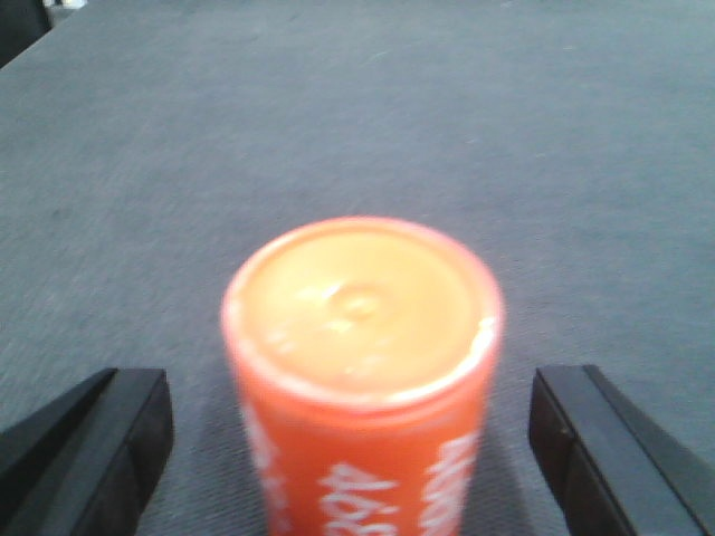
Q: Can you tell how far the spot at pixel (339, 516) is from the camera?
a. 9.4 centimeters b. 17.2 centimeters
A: a
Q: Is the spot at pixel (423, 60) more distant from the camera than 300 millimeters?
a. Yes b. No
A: a
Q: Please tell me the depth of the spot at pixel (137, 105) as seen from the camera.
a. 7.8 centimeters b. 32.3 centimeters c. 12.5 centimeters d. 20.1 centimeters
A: b
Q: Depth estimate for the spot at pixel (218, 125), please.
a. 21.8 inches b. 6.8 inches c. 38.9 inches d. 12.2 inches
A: d
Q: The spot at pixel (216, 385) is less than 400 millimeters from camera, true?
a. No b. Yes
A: b
